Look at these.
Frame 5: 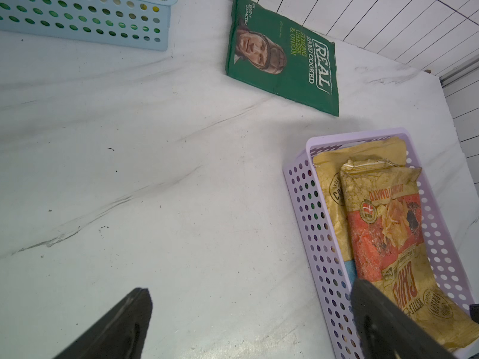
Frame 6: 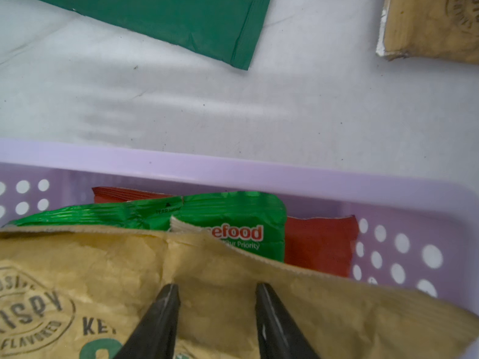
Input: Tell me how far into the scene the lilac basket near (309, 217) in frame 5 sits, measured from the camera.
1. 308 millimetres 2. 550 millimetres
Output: 1
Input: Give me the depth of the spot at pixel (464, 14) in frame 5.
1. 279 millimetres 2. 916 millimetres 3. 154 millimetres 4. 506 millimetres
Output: 4
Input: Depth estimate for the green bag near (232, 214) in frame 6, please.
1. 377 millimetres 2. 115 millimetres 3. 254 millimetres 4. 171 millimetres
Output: 2
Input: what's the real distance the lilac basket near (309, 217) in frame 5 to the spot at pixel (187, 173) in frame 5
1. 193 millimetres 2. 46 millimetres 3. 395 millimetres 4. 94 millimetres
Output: 1
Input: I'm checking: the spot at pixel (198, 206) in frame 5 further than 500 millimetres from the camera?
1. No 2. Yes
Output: 1
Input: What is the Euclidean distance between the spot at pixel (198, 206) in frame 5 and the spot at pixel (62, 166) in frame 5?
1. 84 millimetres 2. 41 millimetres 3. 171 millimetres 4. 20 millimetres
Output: 3
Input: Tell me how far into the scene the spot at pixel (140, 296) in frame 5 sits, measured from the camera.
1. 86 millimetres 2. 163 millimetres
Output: 1
